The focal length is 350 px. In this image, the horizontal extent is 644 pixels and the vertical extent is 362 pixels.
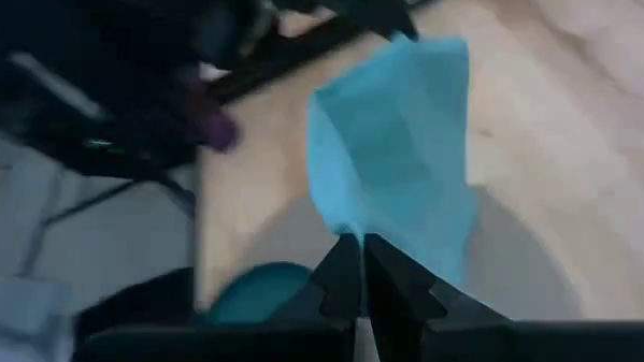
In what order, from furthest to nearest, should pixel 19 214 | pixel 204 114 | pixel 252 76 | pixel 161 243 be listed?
pixel 19 214
pixel 161 243
pixel 252 76
pixel 204 114

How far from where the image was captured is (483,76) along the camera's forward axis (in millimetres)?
449

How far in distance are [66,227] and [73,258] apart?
31.4 centimetres

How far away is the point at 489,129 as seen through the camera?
0.407 m

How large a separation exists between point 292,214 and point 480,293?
0.794 feet

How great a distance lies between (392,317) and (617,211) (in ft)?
1.149

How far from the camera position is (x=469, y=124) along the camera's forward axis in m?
0.422

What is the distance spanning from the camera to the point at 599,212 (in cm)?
31.7

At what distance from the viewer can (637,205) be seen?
0.308 meters

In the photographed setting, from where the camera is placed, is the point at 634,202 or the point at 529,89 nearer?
the point at 634,202

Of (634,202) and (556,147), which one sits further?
(556,147)

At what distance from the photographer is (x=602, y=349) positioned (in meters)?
0.034

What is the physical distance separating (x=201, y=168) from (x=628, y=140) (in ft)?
1.871

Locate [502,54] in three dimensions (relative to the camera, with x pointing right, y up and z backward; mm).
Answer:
(236, 166, -454)

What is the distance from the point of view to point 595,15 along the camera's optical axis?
1.395 feet

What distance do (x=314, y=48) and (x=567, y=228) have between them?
464 mm

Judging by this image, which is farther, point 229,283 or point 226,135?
point 226,135

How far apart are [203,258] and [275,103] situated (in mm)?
280

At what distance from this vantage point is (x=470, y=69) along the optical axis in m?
0.463

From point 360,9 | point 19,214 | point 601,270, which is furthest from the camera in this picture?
point 19,214

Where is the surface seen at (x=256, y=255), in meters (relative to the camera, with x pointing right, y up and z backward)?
(-0.086, -0.097, -0.455)

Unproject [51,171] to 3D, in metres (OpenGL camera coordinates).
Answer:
(-2.059, 0.073, -2.636)

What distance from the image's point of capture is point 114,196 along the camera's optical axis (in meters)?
2.104
